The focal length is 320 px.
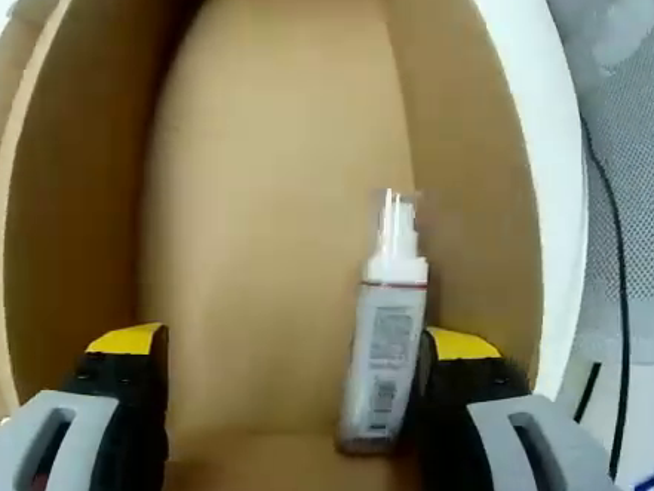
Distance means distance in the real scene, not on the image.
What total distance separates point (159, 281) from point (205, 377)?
55mm

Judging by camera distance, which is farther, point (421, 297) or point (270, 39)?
point (270, 39)

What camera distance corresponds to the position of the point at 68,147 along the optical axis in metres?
0.088

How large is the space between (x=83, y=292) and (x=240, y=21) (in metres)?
0.177

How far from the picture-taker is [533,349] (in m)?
0.075

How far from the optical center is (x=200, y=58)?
150 millimetres

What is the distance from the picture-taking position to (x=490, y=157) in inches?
3.62

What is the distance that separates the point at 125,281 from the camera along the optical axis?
0.446 ft

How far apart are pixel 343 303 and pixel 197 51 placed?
0.544 ft

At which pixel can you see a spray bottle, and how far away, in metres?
(387,331), 0.115 metres

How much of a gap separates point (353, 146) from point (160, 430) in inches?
5.86

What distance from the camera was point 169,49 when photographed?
5.88 inches

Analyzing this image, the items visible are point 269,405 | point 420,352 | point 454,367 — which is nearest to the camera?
point 454,367

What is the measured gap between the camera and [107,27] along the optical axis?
0.093 m

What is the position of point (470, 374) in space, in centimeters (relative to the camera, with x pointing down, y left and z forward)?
(3.9, -4.3, 8.1)

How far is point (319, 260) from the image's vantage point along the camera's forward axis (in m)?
0.151

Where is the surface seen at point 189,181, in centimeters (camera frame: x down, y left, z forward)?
(-3.2, 7.0, 14.7)

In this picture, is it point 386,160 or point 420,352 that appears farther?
point 386,160
